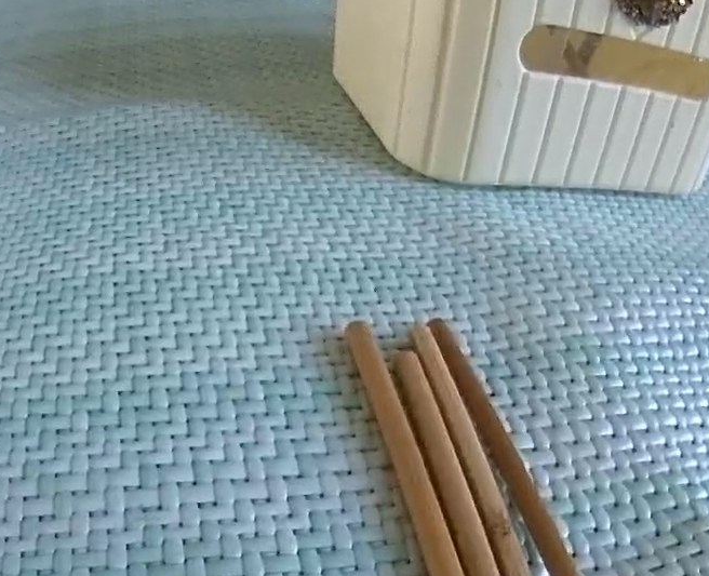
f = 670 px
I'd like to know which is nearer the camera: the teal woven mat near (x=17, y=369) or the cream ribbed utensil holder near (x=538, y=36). The teal woven mat
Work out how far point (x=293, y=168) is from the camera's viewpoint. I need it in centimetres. Approximately 24.5 centimeters
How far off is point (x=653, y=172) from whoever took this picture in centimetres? Approximately 26.3 centimeters
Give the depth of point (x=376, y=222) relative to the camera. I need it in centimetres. Approximately 22.3 centimeters
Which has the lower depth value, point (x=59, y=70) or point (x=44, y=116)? Point (x=44, y=116)
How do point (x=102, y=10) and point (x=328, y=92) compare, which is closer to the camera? Point (x=328, y=92)
